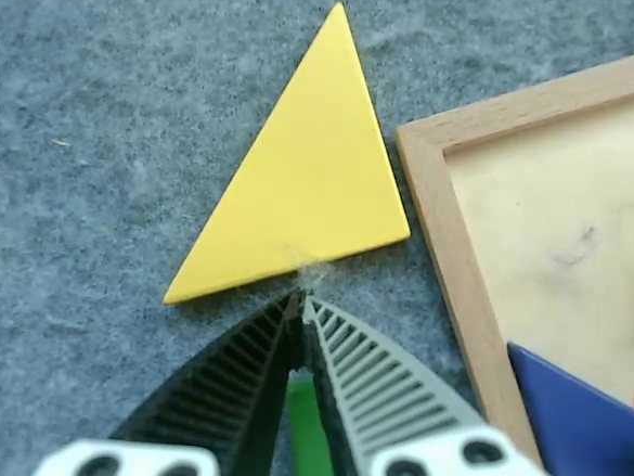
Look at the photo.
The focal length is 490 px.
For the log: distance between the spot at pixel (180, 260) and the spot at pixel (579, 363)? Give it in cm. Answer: 11.0
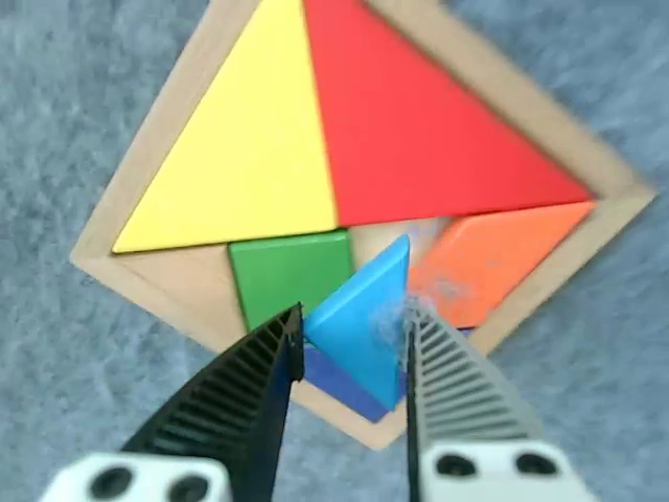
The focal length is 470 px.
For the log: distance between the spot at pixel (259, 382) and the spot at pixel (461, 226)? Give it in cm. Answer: 6.8
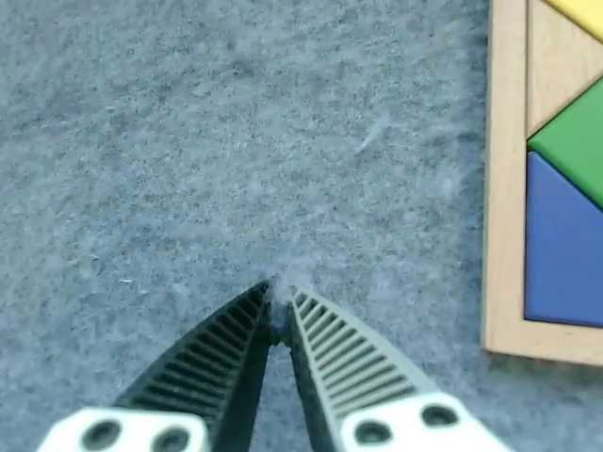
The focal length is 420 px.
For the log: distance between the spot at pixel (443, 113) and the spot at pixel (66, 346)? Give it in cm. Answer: 15.8
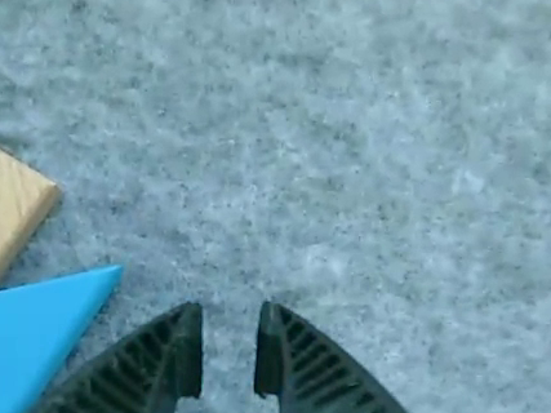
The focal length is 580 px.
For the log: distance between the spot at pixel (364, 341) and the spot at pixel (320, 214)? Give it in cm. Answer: 3.4
